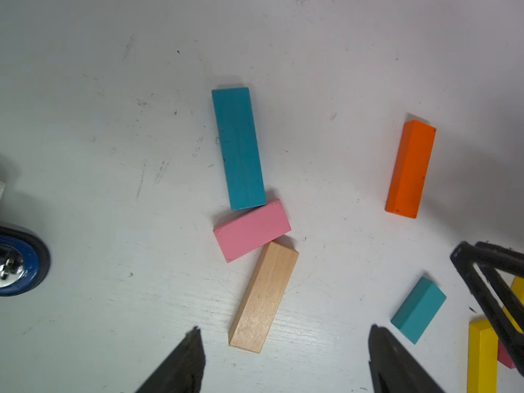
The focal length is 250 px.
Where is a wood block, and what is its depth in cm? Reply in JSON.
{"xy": [269, 280], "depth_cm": 21.3}
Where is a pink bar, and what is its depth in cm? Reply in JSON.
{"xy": [246, 233], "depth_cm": 20.4}
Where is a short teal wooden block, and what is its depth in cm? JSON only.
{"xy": [421, 305], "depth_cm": 26.3}
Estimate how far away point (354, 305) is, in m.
0.253
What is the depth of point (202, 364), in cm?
9.4
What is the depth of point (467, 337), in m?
0.301
